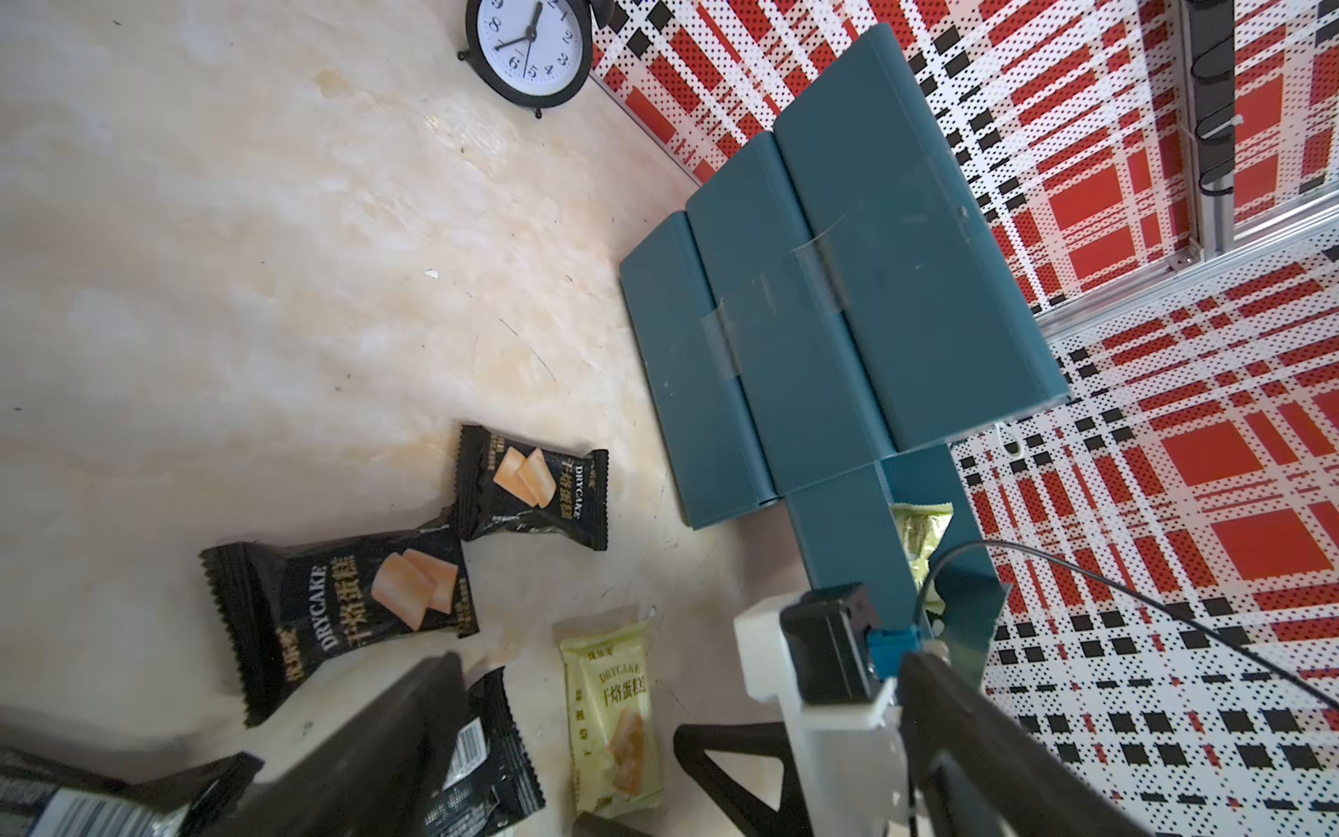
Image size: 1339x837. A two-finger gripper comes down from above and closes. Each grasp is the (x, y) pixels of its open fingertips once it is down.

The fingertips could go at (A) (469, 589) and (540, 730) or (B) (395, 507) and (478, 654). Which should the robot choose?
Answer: B

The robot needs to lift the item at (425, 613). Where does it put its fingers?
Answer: [[402, 509], [480, 652]]

